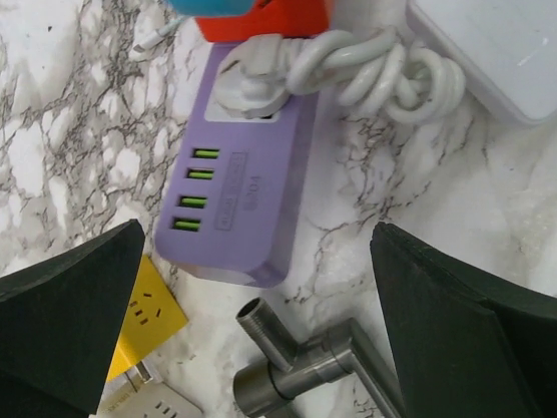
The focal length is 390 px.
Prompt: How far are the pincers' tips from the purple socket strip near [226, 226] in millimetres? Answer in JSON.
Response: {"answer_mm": 13}

